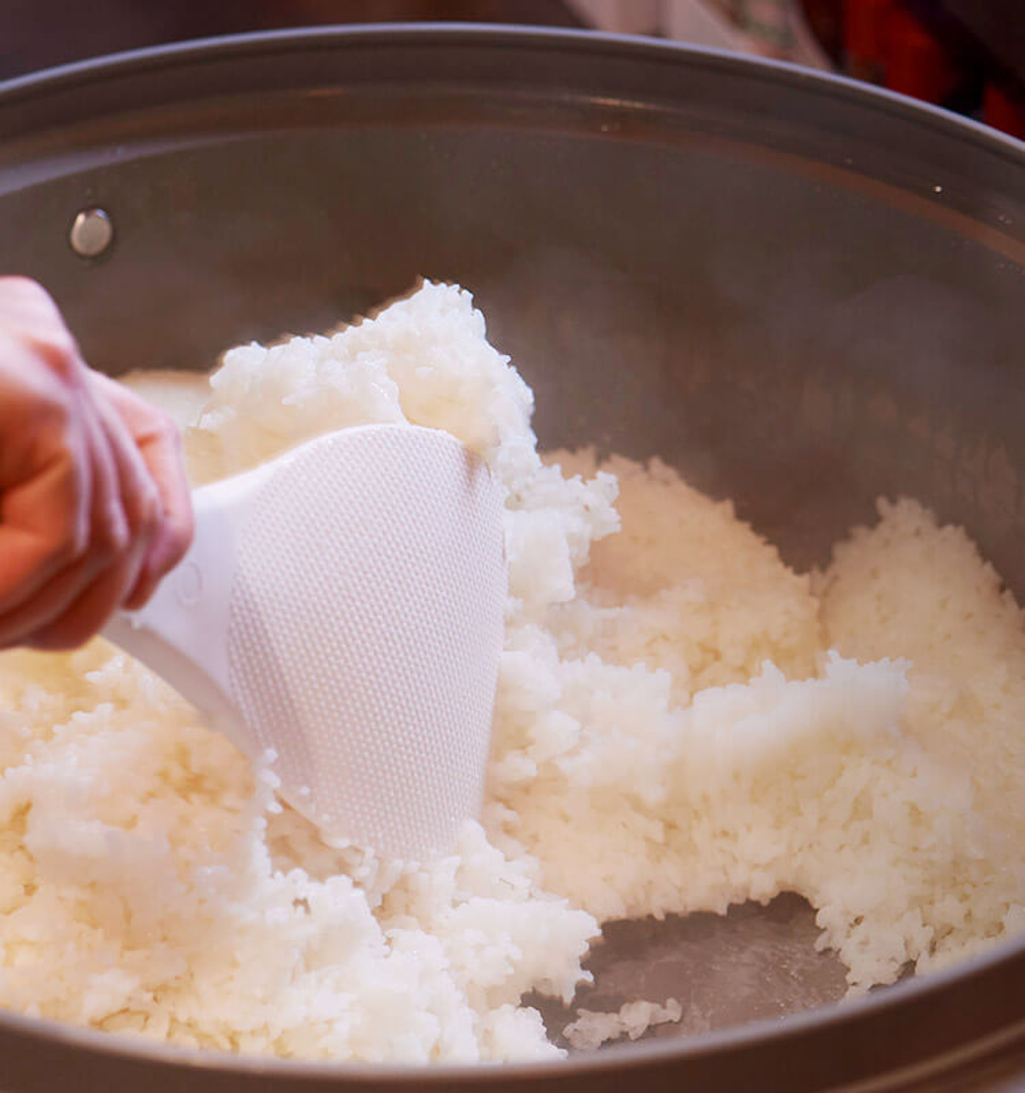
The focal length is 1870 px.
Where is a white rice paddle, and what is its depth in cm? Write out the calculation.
Location: (346, 630)
Edge pixels: (309, 441), (387, 851)
Size in pixels = sqrt((387 - 309)**2 + (851 - 441)**2) = 417 px
Physical size ~ 9.5 cm
Depth = focal length * physical size / size in pixels = 1870 * 9.5 / 417 = 42.6 cm
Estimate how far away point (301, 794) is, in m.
0.413
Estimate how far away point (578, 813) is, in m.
0.461
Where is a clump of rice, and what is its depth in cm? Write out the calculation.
Location: (619, 1022)
Edge pixels: (565, 1036), (682, 1007)
Size in pixels = sqrt((682 - 565)**2 + (1036 - 1007)**2) = 121 px
Physical size ~ 2.8 cm
Depth = focal length * physical size / size in pixels = 1870 * 2.8 / 121 = 43.3 cm
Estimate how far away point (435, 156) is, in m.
0.534
